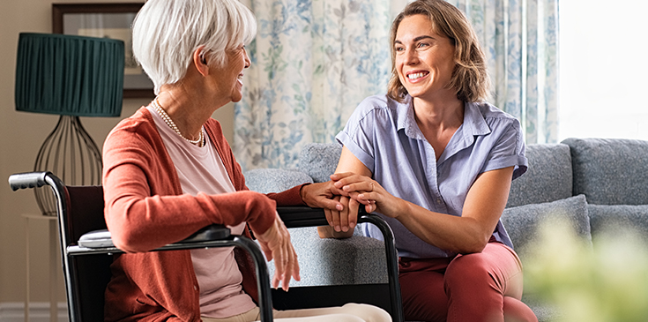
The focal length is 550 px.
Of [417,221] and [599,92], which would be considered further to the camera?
[599,92]

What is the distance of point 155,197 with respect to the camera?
2.80ft

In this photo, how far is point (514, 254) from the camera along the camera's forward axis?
1.49 meters

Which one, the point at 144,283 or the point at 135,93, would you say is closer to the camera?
the point at 144,283

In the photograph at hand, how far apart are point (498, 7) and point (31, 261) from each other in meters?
2.62

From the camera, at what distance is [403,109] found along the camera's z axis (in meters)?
1.58

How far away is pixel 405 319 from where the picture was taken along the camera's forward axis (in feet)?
4.71

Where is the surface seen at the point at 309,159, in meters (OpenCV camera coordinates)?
(-0.06, -0.01, 2.04)

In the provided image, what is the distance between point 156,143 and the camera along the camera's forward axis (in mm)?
1048

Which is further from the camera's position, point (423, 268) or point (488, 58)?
point (488, 58)

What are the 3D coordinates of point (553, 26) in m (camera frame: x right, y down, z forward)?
(1.15, -0.68, 2.74)

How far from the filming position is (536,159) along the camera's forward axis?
2.31m

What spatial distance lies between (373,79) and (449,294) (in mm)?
1639

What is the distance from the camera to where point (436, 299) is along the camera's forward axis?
4.53 feet

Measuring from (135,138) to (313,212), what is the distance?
0.44 metres

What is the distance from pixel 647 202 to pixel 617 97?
2.59 feet

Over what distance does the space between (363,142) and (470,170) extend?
306 millimetres

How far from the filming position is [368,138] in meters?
1.57

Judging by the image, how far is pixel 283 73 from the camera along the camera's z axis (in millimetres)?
2682

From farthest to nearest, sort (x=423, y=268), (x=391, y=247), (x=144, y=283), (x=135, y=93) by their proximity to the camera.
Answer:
(x=135, y=93)
(x=423, y=268)
(x=391, y=247)
(x=144, y=283)

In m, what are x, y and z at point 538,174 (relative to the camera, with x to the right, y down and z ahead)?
(0.90, 0.06, 2.29)

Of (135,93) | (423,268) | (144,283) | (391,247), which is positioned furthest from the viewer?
(135,93)

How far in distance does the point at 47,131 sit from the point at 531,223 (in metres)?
2.18
